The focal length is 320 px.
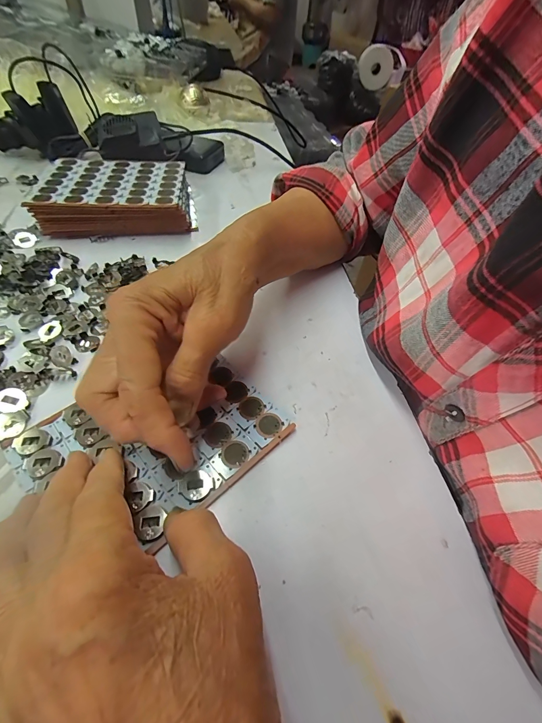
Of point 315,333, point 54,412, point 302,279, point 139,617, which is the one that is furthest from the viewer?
point 302,279

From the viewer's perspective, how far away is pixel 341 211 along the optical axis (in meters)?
0.287

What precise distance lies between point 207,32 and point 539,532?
6.456 ft

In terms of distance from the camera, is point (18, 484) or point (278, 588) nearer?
point (278, 588)

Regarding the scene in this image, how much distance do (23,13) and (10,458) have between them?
990mm

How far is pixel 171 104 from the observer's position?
0.567 metres

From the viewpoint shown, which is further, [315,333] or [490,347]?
[315,333]

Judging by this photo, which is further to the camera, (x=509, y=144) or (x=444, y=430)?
(x=444, y=430)

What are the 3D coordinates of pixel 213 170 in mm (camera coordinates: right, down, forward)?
(-86, -285, 474)

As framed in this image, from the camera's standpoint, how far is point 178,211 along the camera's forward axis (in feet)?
1.106

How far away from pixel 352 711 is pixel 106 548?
13.1 cm

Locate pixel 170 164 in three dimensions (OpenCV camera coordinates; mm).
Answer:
(-123, -242, 390)

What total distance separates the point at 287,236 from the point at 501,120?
0.452ft

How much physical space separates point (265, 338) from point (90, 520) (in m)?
0.179

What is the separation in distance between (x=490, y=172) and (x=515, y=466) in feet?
0.511

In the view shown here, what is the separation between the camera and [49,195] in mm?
325

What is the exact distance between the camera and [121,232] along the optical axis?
1.144 ft

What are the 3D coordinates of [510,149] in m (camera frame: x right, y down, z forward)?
(0.122, -0.108, 0.162)

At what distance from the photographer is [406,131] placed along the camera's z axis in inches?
9.66

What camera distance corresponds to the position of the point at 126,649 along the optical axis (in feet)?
0.311

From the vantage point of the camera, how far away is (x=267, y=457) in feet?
0.687

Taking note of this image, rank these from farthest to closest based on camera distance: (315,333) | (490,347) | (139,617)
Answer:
1. (315,333)
2. (490,347)
3. (139,617)

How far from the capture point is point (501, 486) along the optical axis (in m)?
0.162
